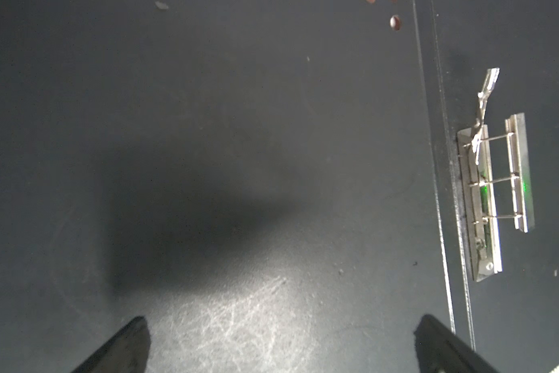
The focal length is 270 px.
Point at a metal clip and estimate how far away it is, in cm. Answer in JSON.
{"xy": [479, 180], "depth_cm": 19.0}
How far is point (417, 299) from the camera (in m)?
0.177
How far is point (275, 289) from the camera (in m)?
0.144
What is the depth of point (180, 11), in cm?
12.5
